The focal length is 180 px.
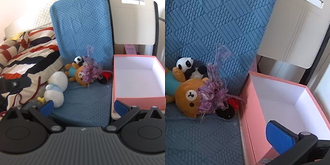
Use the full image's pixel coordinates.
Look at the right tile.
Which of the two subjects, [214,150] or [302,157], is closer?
[302,157]

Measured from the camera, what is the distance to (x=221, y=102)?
56.1 cm

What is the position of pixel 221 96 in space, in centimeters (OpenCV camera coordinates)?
(-8.0, 4.4, 55.4)

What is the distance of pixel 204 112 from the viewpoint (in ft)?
1.702

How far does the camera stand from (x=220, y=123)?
1.947ft

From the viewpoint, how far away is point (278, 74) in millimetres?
1199

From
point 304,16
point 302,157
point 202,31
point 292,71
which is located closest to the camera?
point 302,157

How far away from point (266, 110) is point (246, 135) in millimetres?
199

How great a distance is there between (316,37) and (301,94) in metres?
0.271

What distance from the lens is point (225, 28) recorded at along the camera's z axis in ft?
1.878

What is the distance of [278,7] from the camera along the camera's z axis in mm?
646

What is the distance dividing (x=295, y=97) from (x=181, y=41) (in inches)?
21.99

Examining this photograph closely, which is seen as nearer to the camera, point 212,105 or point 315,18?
point 212,105

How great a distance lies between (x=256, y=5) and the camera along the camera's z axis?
547 millimetres

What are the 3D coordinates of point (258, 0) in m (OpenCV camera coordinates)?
(0.045, -0.260, 0.541)

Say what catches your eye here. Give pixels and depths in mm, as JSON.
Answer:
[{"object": "blue knitted chair cover", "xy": [199, 145], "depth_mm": 492}, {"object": "red-and-black toy", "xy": [229, 109], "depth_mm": 613}, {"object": "small panda", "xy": [188, 68], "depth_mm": 585}, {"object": "purple yarn tuft", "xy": [211, 94], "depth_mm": 526}]

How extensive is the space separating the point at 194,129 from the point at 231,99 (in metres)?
0.168

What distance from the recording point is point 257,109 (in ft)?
1.834
